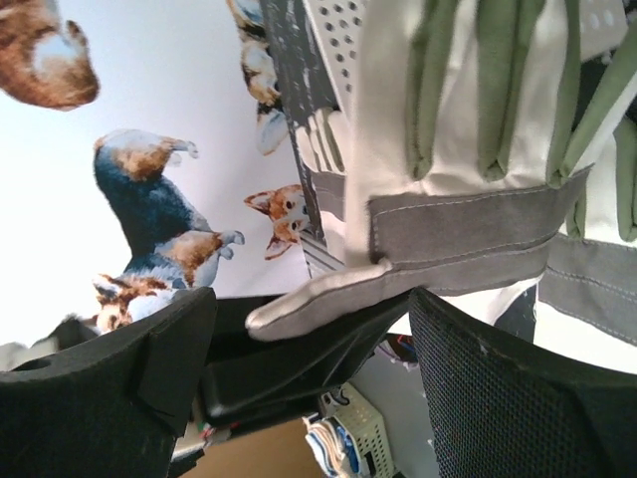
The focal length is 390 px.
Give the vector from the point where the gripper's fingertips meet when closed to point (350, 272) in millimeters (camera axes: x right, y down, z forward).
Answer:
(17, -6, 32)

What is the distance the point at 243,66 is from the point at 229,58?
0.028 metres

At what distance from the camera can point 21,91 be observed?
558 millimetres

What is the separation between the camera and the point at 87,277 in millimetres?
662

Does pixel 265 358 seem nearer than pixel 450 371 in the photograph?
No

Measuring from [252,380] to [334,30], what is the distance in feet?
1.036

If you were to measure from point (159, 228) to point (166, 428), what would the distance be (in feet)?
2.157

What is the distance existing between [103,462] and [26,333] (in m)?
0.725

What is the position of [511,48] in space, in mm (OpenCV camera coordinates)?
(73, -74, 146)

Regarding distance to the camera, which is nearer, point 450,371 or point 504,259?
point 450,371

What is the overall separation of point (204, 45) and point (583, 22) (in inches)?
24.06

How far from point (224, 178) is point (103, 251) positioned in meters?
0.246

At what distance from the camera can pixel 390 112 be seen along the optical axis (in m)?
0.151

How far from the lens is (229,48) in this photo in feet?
2.249

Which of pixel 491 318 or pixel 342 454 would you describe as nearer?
pixel 491 318

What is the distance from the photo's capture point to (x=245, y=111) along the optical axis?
72.7 centimetres

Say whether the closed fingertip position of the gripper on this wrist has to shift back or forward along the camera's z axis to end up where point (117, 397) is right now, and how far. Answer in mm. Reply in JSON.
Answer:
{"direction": "back", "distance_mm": 74}

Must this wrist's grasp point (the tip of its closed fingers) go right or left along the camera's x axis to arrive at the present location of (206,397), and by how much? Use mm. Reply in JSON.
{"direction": "left", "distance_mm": 48}

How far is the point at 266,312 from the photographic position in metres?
0.171

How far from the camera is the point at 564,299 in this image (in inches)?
12.77

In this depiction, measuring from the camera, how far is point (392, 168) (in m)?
0.161

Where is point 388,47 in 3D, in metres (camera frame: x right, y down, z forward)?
(0.025, -0.071, 0.141)

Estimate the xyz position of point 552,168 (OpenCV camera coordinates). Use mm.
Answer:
(102, -32, 168)

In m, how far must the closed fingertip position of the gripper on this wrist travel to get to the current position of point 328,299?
0.032

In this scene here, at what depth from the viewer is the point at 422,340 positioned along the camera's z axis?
131mm

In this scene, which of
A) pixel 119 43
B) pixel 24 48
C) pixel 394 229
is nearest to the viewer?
pixel 394 229

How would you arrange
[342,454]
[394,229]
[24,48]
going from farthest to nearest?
1. [342,454]
2. [24,48]
3. [394,229]
